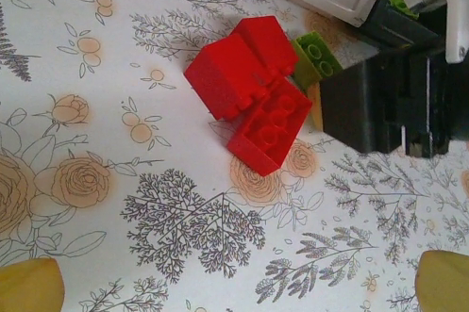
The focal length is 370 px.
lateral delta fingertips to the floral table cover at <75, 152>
82 millimeters left.

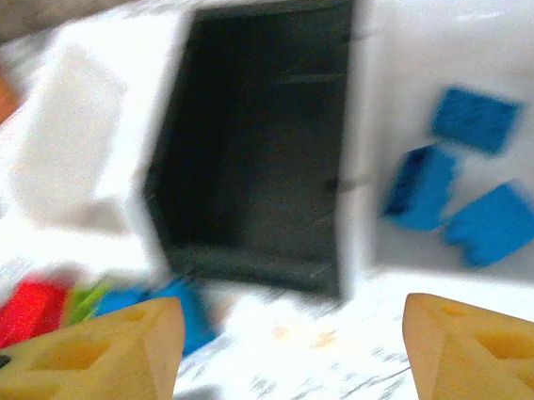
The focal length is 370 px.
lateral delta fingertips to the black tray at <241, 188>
36 millimeters left.

